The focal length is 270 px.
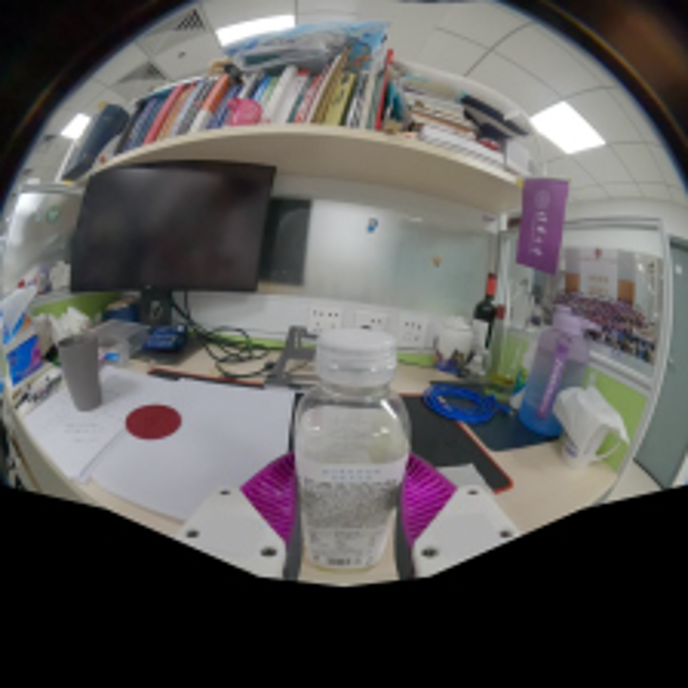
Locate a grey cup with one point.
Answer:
(81, 376)

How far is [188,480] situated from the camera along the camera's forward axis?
0.682 ft

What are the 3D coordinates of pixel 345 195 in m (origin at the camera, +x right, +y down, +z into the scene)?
(-0.001, -0.386, 0.628)

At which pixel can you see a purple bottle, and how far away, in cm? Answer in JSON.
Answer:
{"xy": [557, 363], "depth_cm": 32.5}

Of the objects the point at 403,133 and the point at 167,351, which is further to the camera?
the point at 167,351

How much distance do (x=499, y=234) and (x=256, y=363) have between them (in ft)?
2.458

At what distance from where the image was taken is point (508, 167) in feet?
1.420

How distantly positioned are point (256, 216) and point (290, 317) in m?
0.270

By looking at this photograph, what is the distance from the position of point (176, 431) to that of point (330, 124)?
1.965ft

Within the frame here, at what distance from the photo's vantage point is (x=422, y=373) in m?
0.662

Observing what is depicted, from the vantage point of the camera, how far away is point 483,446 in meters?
0.342

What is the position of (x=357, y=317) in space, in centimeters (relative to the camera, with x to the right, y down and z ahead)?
(3.1, -6.3, 68.5)

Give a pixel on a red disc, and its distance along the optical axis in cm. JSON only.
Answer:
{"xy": [158, 422], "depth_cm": 28.0}

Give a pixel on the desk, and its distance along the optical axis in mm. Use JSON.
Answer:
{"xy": [222, 370], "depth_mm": 493}

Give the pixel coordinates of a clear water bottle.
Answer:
(351, 456)

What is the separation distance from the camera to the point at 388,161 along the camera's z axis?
46.0 cm

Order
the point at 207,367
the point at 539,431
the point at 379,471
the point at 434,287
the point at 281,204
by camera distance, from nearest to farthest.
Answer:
the point at 379,471, the point at 539,431, the point at 207,367, the point at 281,204, the point at 434,287

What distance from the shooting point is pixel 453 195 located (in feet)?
1.910

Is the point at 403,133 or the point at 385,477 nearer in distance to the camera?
the point at 385,477

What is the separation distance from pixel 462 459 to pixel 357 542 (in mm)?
251

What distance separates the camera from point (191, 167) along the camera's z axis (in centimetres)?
44.8

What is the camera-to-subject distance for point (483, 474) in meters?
0.274

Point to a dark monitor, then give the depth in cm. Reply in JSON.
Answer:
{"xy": [170, 225], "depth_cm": 47.5}
